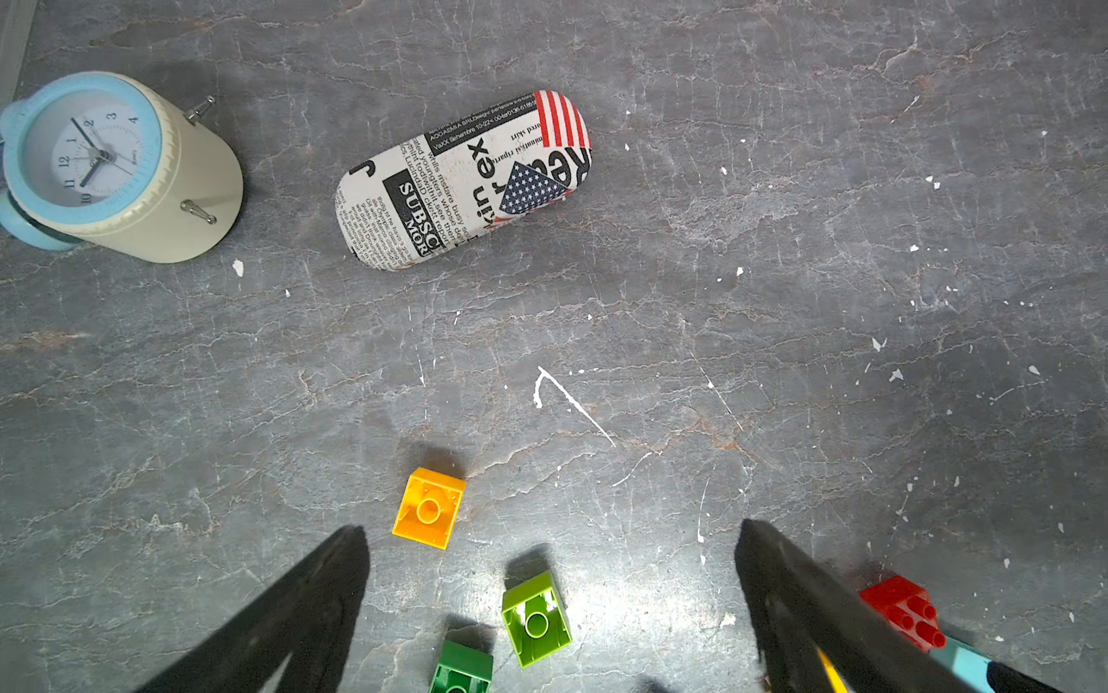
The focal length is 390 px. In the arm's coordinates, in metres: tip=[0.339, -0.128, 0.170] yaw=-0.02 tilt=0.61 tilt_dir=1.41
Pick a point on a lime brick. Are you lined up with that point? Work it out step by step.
Lime brick: at (535, 617)
Spot straight below the gripper: (528, 450)
Error right in the image ≈ 0.004 m
Error up in the image ≈ -0.086 m
Image right, in the arm's axes = (cos(yaw), sin(yaw)) = (cos(-0.02), sin(-0.02)) = (1.000, -0.020)
Image up, in the arm's axes = (-sin(yaw), cos(yaw)) = (0.020, 1.000)
Move = error right × image right + error up × image up = 0.004 × (1.000, -0.020) + (-0.086) × (0.020, 1.000) = (0.002, -0.086) m
Target = tip + move = (0.339, -0.128) + (0.002, -0.086) = (0.341, -0.214) m
Distance to move = √(0.002² + (-0.086)²) = 0.086 m
Lined up (within 0.02 m)? 0.086 ≥ 0.02, so no
